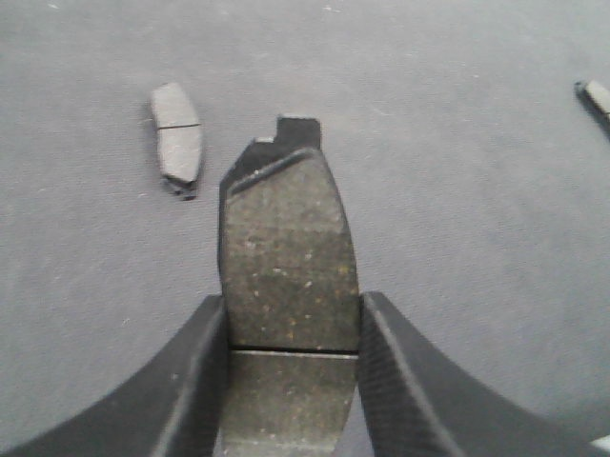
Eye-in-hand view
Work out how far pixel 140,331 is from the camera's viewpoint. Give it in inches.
12.0
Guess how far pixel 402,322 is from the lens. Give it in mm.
101
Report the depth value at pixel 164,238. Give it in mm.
341
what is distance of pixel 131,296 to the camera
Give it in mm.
315
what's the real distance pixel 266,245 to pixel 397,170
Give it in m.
0.327
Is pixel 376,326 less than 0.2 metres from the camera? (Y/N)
Y
